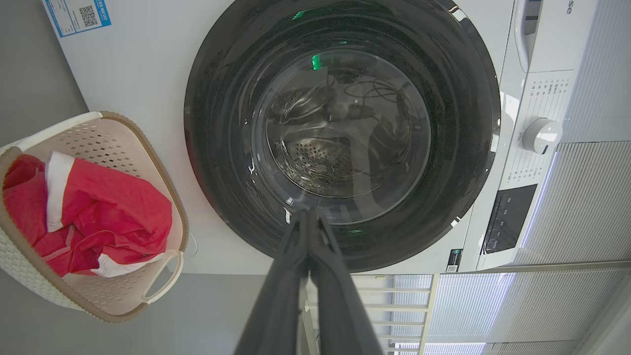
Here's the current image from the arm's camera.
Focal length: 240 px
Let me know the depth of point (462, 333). 1.69 m
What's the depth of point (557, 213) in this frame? 1.29 m
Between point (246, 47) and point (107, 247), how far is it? 0.34 m
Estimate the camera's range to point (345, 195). 0.44 m
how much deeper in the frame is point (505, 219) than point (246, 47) 0.11 m
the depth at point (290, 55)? 0.34 m
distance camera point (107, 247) 0.32 m
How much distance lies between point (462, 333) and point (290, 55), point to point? 2.21 m
